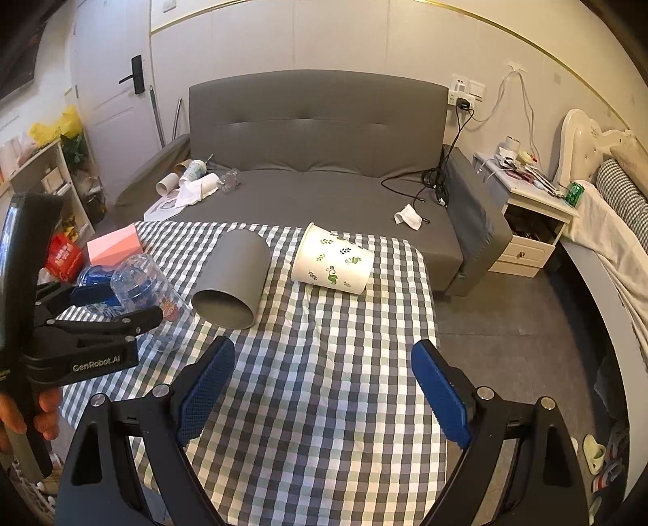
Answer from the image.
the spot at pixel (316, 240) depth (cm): 27
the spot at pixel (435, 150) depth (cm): 88
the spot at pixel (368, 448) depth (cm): 18
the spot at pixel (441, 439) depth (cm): 18
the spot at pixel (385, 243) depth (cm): 37
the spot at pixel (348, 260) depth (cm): 27
